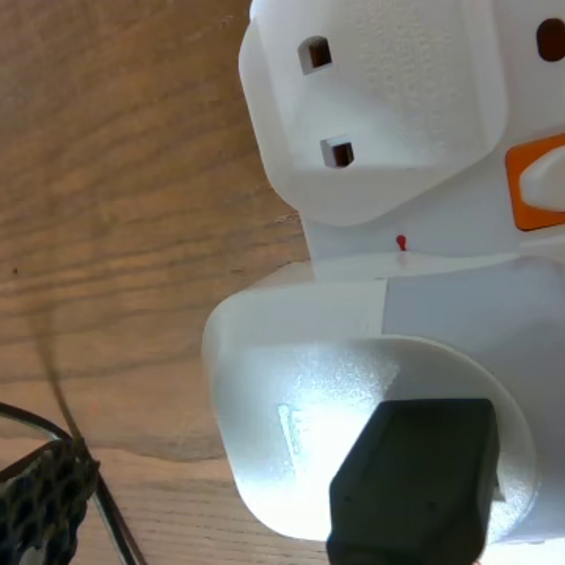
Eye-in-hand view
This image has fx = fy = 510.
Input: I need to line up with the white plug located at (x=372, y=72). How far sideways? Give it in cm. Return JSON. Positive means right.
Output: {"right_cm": 1.1}
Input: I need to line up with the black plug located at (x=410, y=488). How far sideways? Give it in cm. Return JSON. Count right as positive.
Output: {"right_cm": 1.0}
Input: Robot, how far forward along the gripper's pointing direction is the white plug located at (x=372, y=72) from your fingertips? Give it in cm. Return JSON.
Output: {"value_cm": 2.7}
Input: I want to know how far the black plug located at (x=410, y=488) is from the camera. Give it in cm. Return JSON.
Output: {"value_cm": 5.3}
